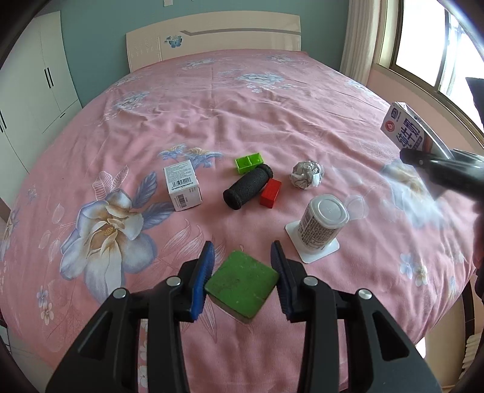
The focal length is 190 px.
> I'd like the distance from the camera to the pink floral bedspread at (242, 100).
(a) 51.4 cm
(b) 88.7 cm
(a) 51.4 cm
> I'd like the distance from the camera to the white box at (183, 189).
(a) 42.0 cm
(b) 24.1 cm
(b) 24.1 cm
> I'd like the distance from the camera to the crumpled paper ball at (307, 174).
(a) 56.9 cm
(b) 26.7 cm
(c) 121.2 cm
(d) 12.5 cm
(b) 26.7 cm
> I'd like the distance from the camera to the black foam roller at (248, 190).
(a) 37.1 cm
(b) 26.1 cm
(b) 26.1 cm
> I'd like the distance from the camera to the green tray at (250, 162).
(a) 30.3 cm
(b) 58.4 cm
(a) 30.3 cm
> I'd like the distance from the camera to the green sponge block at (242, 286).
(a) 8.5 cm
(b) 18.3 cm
(a) 8.5 cm
